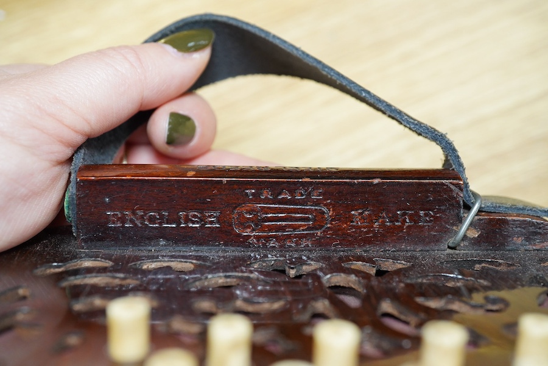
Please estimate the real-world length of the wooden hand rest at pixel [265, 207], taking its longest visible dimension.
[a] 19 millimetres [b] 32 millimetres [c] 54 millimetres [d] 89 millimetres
[d] 89 millimetres
